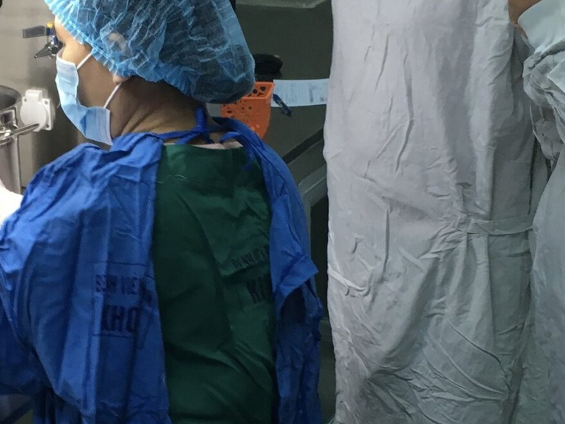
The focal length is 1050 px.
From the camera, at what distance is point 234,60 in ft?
4.52

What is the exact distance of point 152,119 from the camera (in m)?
1.37

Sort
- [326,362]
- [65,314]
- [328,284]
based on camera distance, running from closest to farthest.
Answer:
[65,314] → [328,284] → [326,362]

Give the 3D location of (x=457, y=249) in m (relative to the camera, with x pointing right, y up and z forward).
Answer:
(0.27, -0.06, 1.76)

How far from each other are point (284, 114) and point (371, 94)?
0.35 m

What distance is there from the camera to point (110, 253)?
1.19m

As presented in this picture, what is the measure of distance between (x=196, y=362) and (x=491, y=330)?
681 millimetres

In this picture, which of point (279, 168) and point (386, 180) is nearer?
point (279, 168)

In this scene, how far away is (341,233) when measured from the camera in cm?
189

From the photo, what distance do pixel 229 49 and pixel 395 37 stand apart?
432mm

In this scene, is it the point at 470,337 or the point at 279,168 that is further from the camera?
the point at 470,337

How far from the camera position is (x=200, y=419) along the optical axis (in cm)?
127

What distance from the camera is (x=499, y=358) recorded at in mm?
1808

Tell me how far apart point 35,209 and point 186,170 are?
18 cm

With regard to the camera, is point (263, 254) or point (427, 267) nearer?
point (263, 254)

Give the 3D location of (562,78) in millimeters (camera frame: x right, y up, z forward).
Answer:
(369, 181, 1475)

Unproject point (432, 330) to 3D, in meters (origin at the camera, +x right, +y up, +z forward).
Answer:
(0.24, -0.19, 1.81)

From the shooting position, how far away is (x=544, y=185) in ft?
5.78

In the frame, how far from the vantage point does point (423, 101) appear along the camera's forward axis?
1.71 meters

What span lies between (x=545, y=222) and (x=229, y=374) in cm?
60

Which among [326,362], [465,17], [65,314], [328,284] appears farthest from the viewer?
[326,362]

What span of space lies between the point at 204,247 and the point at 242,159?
141 mm

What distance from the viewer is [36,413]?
1308mm
